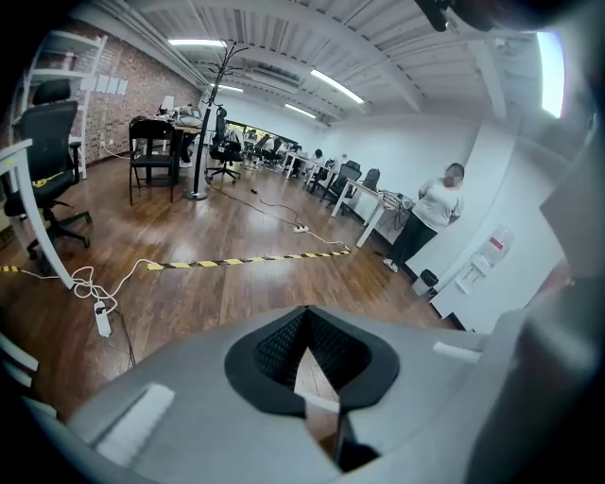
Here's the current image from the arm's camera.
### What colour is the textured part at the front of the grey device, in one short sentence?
The textured part is black.

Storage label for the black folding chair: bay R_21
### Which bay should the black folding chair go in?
Bay R_21

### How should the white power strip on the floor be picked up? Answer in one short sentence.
Hold it by its casing and avoid pulling on the cords.

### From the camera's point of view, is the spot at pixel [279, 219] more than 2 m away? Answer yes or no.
No.

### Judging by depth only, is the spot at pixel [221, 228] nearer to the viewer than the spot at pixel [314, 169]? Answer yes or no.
Yes.

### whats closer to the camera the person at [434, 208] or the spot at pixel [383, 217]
person at [434, 208]

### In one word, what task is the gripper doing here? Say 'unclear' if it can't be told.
Unclear

